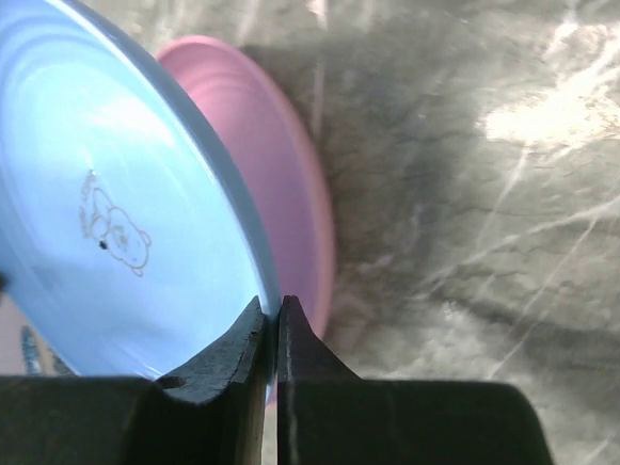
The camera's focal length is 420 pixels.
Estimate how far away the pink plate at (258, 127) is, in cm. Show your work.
Actual size ≈ 13.4 cm
Edges: (200, 36), (332, 285)
Size in pixels = √((332 - 200)² + (285 - 36)²) = 282 px
Depth = focal length × actual size / size in pixels = 420 × 13.4 / 282 = 20.0 cm
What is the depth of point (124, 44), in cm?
10.3
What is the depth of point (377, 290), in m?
0.177
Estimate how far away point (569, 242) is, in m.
0.122
